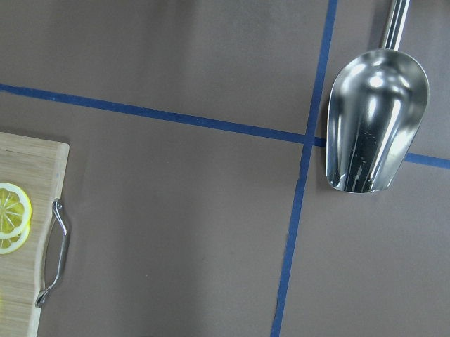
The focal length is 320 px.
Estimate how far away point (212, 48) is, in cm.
36.5
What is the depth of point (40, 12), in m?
0.365
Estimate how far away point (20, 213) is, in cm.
34.0
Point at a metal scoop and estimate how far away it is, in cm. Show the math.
Position in the image: (380, 93)
Edges: (335, 80), (423, 113)
Size in pixels = sqrt((423 - 335)^2 + (113 - 80)^2) = 94 px
Actual size: about 9.5 cm
Distance from the camera = focal length * actual size / size in pixels = 320 * 9.5 / 94 = 32.3 cm
